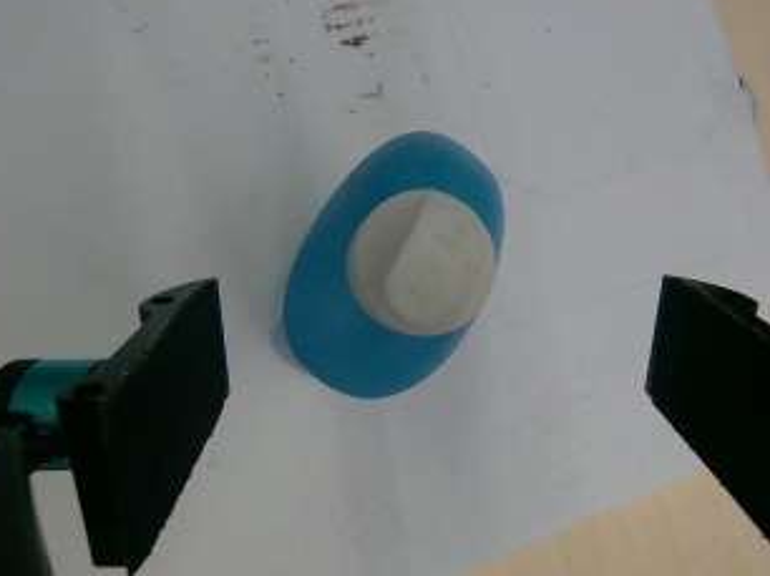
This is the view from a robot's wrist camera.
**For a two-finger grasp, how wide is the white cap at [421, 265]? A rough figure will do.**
3 centimetres, roughly.

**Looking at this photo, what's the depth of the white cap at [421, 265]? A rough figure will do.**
It's about 11 centimetres away.

